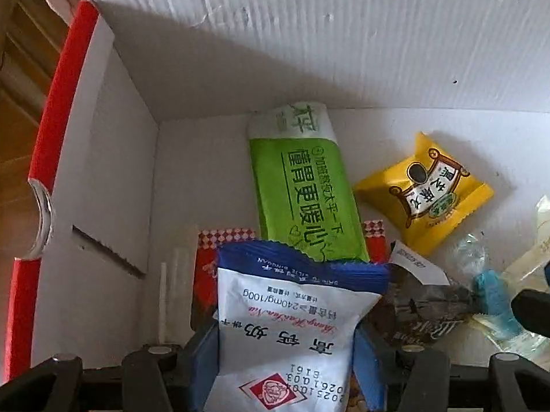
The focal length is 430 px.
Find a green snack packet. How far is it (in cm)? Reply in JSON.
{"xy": [307, 210], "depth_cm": 18.4}
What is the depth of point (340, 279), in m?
0.135
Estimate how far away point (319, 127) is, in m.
0.210
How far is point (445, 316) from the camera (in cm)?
16.6
